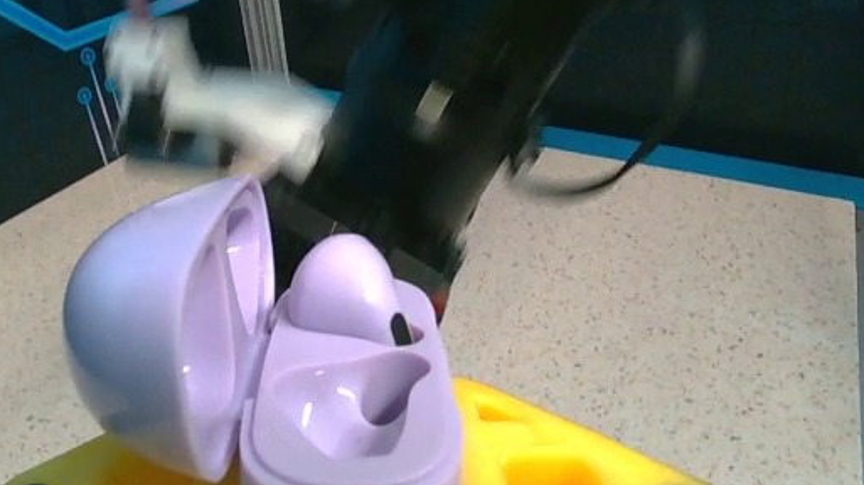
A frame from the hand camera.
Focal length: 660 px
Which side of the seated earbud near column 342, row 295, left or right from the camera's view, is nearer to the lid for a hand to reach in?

left

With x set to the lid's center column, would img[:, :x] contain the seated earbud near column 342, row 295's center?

no

